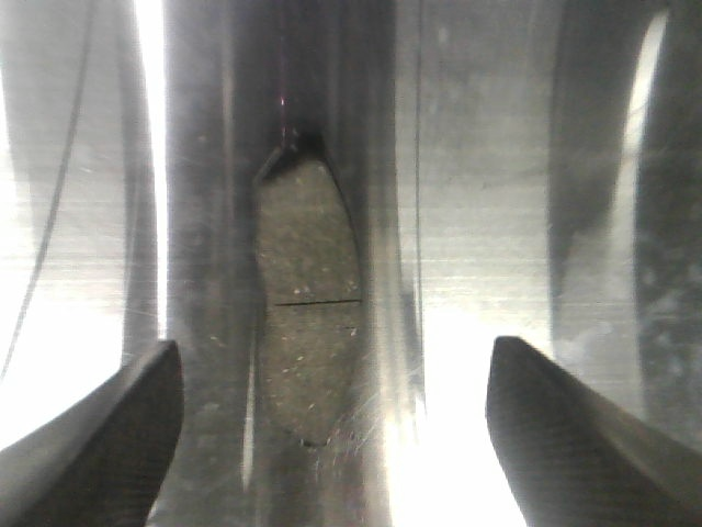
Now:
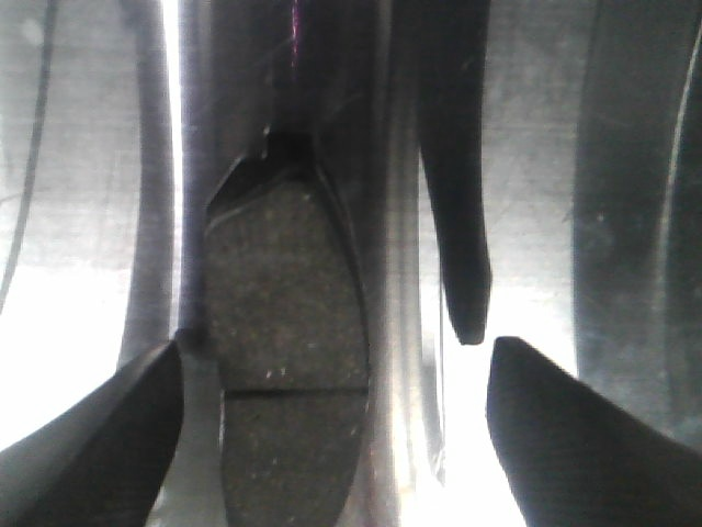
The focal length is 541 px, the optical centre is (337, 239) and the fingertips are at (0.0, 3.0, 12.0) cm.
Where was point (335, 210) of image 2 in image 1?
[337, 181]
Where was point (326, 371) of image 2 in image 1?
[335, 288]
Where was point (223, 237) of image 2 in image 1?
[269, 196]
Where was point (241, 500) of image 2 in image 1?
[276, 391]
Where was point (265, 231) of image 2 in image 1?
[296, 191]
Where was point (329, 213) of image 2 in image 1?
[335, 180]
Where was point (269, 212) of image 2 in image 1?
[298, 179]
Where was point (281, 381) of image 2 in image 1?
[305, 296]
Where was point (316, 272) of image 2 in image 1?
[328, 218]
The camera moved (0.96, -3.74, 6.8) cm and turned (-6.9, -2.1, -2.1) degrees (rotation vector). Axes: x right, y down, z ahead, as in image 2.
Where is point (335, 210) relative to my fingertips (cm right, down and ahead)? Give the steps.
In image 1: (337, 181)
Lens distortion: small
With the camera's turn undone = (337, 181) rotated by (6.9, 2.1, 2.1) degrees = (360, 114)
Shift in y = 114 - 210 = -96 px
Pixels from centre = 114 - 239 = -125 px
Depth = (focal length · move down - pixels from centre · move ahead) / shift = (541 · (-3.74) - (-125) · 6.8) / (-96) = (-2023.34 - (-850)) / (-96) = -1173.34 / (-96) = 12.2 cm
Right of the camera = (x - centre x) · depth / focal length = (335 - 337) · 12.2 / 541 = 0.0 cm
Down from the camera = (y - centre y) · depth / focal length = (210 - 239) · 12.2 / 541 = -0.7 cm
From the fingertips = (right, down, depth) - fingertips = (0.0, -0.7, 12.2) - (0.0, 3.0, 12.0) = (0.0, -3.7, 0.2) cm
Would closing now pinch that exact spot? no
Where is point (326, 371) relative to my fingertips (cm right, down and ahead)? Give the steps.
In image 1: (335, 288)
Lens distortion: small
With the camera's turn undone = (335, 288) rotated by (6.9, 2.1, 2.1) degrees = (354, 223)
Shift in y = 223 - 371 = -148 px
Pixels from centre = 223 - 239 = -16 px
Depth = (focal length · move down - pixels from centre · move ahead) / shift = (541 · (-3.74) - (-16) · 6.8) / (-148) = (-2023.34 - (-108.8)) / (-148) = -1914.54 / (-148) = 12.9 cm
Right of the camera = (x - centre x) · depth / focal length = (326 - 337) · 12.9 / 541 = -0.3 cm
Down from the camera = (y - centre y) · depth / focal length = (371 - 239) · 12.9 / 541 = 3.1 cm
From the fingertips = (right, down, depth) - fingertips = (-0.3, 3.1, 12.9) - (0.0, 3.0, 12.0) = (-0.3, 0.1, 0.9) cm
Would closing now pinch that exact spot? maybe
